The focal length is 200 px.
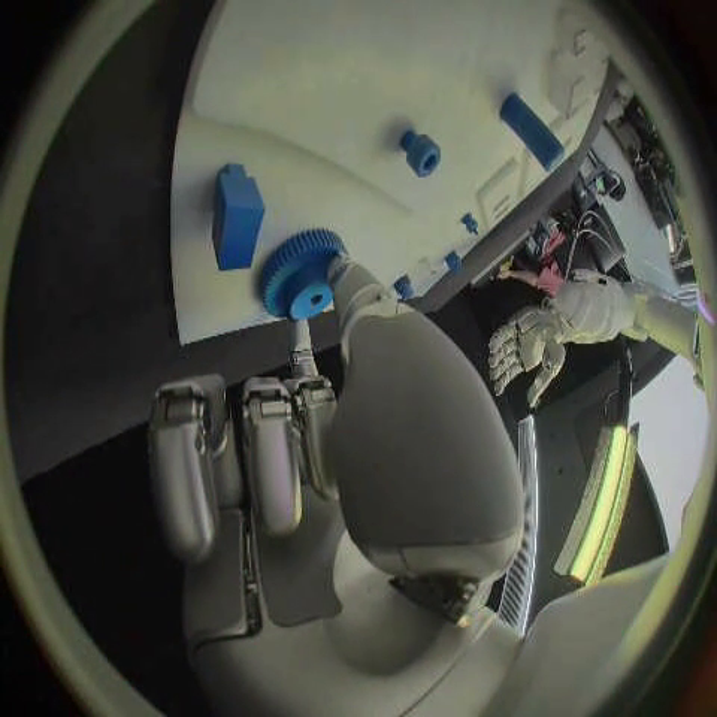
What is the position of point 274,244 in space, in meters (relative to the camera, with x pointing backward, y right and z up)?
(-0.094, -0.041, 0.047)

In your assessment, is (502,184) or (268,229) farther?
(502,184)

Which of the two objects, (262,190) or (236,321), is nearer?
(262,190)

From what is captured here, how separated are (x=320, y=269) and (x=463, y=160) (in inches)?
4.41

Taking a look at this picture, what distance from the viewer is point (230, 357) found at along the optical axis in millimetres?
174

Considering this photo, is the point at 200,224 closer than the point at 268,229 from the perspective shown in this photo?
Yes

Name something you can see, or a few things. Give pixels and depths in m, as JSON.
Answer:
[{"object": "blue block", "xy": [238, 214], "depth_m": 0.047}, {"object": "gear", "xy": [305, 275], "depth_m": 0.108}]

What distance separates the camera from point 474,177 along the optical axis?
0.12 metres

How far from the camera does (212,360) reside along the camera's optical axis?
15.6cm

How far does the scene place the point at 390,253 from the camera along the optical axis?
175 millimetres

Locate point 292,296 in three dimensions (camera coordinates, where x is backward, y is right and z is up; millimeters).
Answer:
(-111, -35, 28)

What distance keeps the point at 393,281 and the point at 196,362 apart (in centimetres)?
22.3

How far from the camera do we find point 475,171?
113mm

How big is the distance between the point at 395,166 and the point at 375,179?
0.01 meters

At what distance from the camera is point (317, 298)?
12.7 centimetres

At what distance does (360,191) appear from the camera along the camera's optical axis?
92 mm

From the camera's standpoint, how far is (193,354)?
13.0cm

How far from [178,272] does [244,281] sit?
0.04 m
